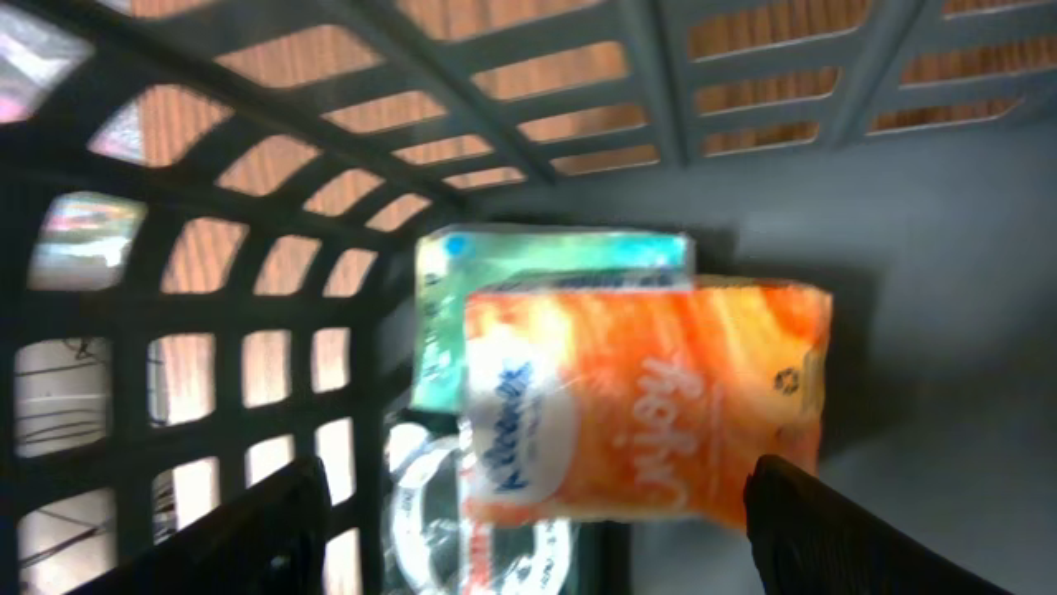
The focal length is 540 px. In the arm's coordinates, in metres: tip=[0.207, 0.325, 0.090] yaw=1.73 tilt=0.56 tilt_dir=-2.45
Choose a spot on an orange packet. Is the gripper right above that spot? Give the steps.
Orange packet: pixel (639, 389)
Where the gripper would land: (550, 463)
Error right in the picture ≈ 0.018 m
Error up in the picture ≈ 0.016 m
Picture right, in the arm's axes = (cos(yaw), sin(yaw)) = (cos(1.73), sin(1.73)) = (-0.159, 0.987)
Picture up, in the arm's axes = (-sin(yaw), cos(yaw)) = (-0.987, -0.159)
Move = error right * picture right + error up * picture up = 0.018 * (-0.159, 0.987) + 0.016 * (-0.987, -0.159) = (-0.019, 0.015) m
New position = tip + move = (0.207, 0.325) + (-0.019, 0.015) = (0.188, 0.340) m
Length of the move = sqrt((-0.019)^2 + 0.015^2) = 0.024 m
Lined up (within 0.02 m)? 0.024 >= 0.02, so no
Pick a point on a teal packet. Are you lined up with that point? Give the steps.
Teal packet: pixel (471, 257)
Where the gripper would land: (550, 463)
Error right in the picture ≈ -0.030 m
Error up in the picture ≈ 0.046 m
Picture right, in the arm's axes = (cos(yaw), sin(yaw)) = (cos(1.73), sin(1.73)) = (-0.159, 0.987)
Picture up, in the arm's axes = (-sin(yaw), cos(yaw)) = (-0.987, -0.159)
Move = error right * picture right + error up * picture up = -0.030 * (-0.159, 0.987) + 0.046 * (-0.987, -0.159) = (-0.041, -0.037) m
New position = tip + move = (0.207, 0.325) + (-0.041, -0.037) = (0.166, 0.288) m
Length of the move = sqrt((-0.041)^2 + (-0.037)^2) = 0.055 m
Lined up (within 0.02 m)? 0.055 >= 0.02, so no
